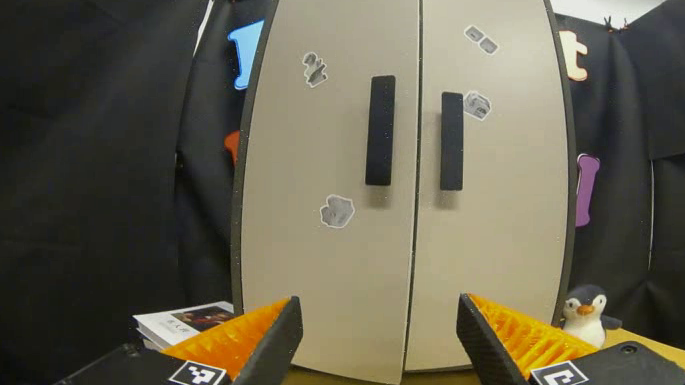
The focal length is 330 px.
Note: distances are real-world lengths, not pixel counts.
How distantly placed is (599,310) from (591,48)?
1.046 meters

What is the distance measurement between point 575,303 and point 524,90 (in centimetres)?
51.9

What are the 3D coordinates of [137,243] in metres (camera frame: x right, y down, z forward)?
(-0.580, 0.178, 0.760)

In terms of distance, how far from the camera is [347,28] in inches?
14.91

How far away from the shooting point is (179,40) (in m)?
0.870

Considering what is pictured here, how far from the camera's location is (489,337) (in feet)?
0.345

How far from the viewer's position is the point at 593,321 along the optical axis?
48.0 cm

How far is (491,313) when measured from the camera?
4.88 inches

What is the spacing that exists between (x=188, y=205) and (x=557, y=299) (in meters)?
1.010

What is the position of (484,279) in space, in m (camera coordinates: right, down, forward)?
(0.178, 0.133, 0.371)

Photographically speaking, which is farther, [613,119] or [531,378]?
[613,119]

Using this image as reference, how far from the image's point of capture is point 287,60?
15.99 inches

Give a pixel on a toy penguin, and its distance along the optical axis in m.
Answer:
(586, 316), 0.485 m

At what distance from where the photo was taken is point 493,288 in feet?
1.219

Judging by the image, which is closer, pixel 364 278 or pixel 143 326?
pixel 364 278

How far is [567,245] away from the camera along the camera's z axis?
0.371 metres

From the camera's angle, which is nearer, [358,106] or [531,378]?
[531,378]
